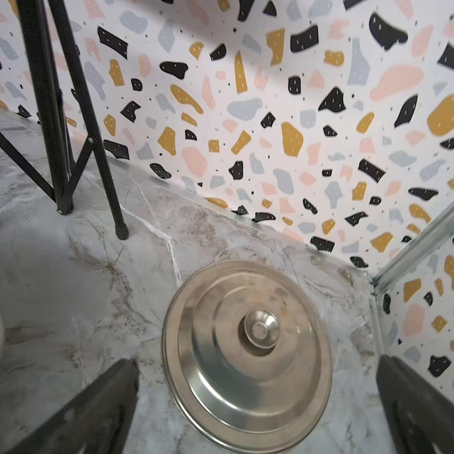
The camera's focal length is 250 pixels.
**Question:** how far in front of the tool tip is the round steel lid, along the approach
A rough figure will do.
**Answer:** 171 millimetres.

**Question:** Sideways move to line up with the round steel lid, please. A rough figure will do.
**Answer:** 20 millimetres left.

